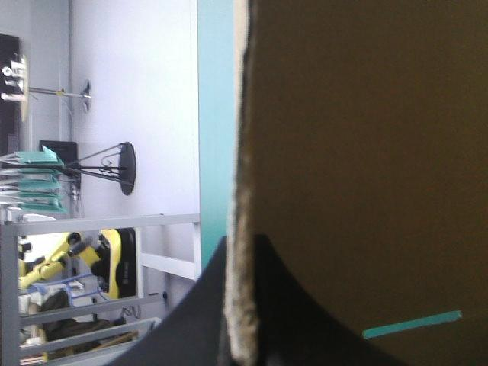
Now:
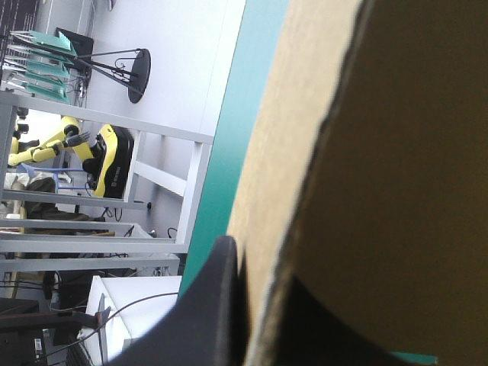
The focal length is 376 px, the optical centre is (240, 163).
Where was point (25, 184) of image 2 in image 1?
[39, 304]
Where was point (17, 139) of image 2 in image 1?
[23, 260]
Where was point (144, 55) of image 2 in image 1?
[127, 148]
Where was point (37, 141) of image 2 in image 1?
[43, 257]
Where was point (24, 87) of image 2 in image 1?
[20, 208]
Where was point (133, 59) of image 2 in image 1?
[118, 154]
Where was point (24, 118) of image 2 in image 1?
[25, 238]
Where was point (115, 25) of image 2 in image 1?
[94, 126]
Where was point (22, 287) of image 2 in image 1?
out of view
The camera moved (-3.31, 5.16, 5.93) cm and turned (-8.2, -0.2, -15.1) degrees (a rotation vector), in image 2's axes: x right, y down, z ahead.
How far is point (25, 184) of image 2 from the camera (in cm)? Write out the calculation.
Match in image 1: (39, 304)
Lens distortion: small
Without the rotation = (39, 304) rotated by (8.2, 0.2, 15.1) degrees = (25, 192)
Parallax in y = 192 - 184 = 8 px, too small to triangulate
Estimated depth ≈ 262.0 cm
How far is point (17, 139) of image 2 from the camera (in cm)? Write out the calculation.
Match in image 1: (23, 260)
Lens distortion: small
Without the rotation = (23, 260) rotated by (8.2, 0.2, 15.1) degrees = (18, 147)
Parallax in y = 147 - 139 = 8 px, too small to triangulate
Estimated depth ≈ 259.5 cm
